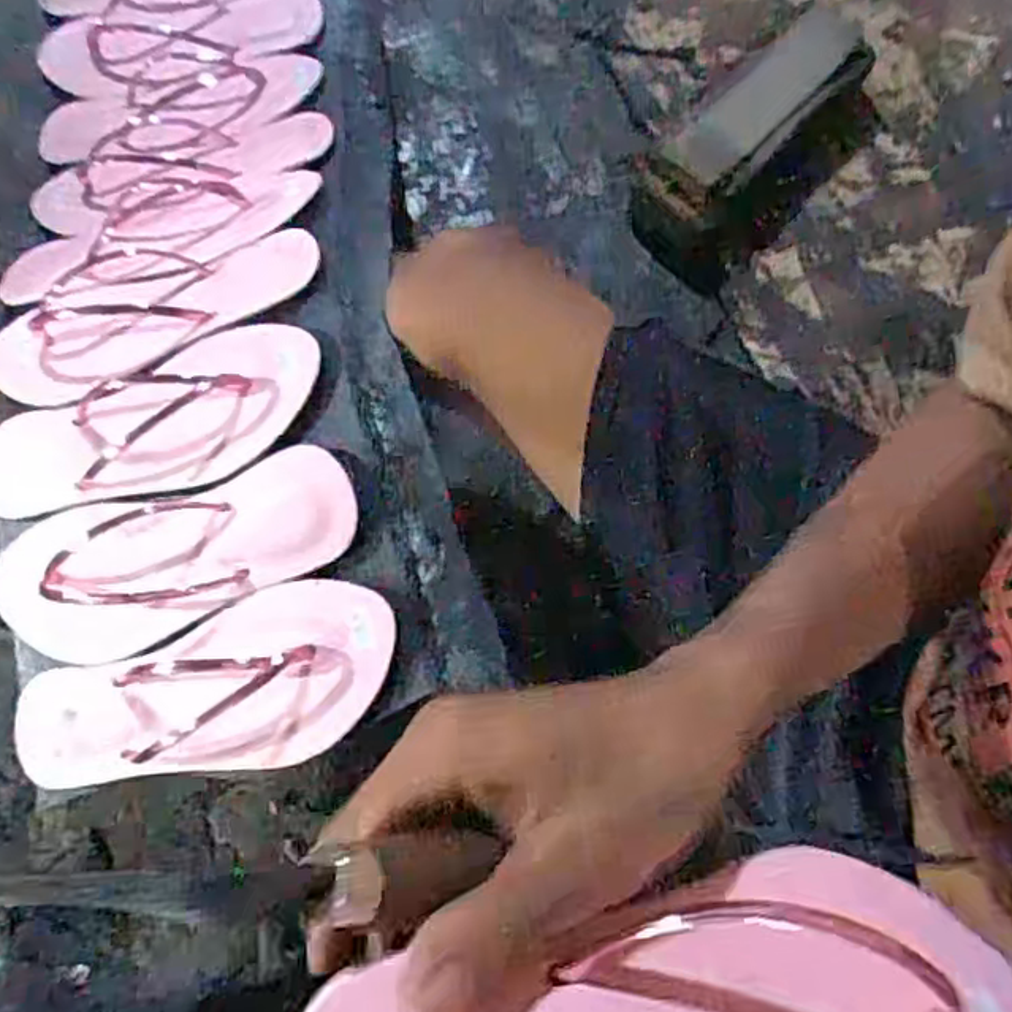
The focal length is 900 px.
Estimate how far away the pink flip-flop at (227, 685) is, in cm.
51.8
